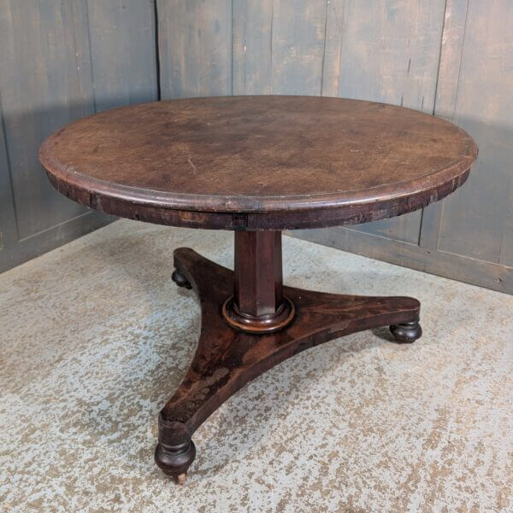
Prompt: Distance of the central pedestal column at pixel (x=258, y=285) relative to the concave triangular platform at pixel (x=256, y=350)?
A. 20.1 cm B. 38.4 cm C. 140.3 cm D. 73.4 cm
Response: A

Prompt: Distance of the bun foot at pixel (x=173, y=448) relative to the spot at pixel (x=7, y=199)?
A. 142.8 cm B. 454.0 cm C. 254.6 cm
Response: A

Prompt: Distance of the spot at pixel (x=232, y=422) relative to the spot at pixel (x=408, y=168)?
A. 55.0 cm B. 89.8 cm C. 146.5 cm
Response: B

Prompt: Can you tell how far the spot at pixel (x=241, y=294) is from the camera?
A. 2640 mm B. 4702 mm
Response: A

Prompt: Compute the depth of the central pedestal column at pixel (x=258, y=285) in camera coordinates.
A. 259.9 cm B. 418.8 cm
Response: A

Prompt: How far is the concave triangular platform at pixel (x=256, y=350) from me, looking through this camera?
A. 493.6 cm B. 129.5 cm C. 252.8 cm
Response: C

